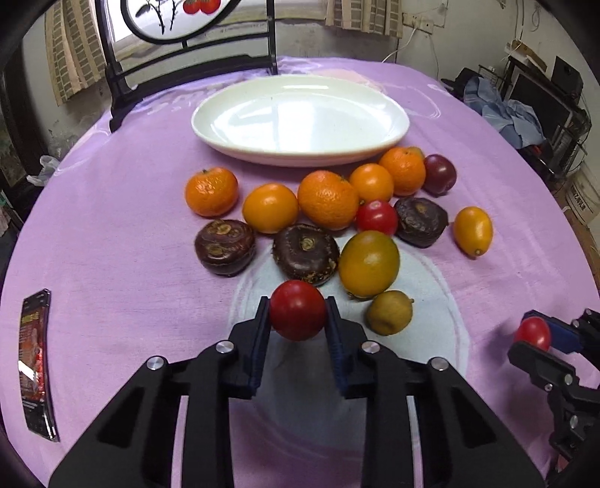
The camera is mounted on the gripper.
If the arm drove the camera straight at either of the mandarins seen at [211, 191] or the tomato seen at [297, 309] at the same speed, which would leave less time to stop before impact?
the tomato
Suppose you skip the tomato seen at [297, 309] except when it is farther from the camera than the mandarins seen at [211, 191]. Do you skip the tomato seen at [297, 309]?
yes
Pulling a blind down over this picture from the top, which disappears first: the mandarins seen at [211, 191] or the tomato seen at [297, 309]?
the mandarins
